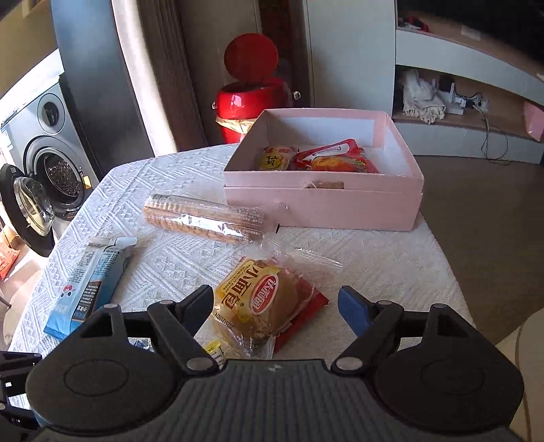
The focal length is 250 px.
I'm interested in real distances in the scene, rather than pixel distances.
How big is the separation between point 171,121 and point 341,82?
853 millimetres

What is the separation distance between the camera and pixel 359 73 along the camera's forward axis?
3.372 ft

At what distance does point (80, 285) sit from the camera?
0.715ft

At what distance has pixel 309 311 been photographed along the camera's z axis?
0.193 metres

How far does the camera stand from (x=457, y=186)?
113.5 cm

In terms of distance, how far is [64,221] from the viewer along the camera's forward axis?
3.472 feet

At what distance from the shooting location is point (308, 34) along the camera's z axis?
2.979 ft

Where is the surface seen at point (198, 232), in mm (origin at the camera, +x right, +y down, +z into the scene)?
(-83, 3, 266)

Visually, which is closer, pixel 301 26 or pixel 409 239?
pixel 409 239

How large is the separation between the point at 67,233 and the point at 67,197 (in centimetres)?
105.6

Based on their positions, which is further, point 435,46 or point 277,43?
point 277,43

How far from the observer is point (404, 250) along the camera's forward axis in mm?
229

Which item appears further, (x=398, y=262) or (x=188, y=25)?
(x=188, y=25)

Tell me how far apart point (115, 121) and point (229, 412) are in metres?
0.987

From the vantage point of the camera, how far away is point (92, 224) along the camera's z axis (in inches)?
12.71

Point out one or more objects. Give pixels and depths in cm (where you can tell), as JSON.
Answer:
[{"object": "red bin", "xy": [251, 102], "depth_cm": 67.8}, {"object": "open pink box", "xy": [323, 204], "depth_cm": 24.4}, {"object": "washing machine", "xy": [43, 169]}]

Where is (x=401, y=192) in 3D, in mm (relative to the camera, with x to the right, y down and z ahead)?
(118, -34, 215)

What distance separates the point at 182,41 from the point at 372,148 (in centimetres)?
87.0
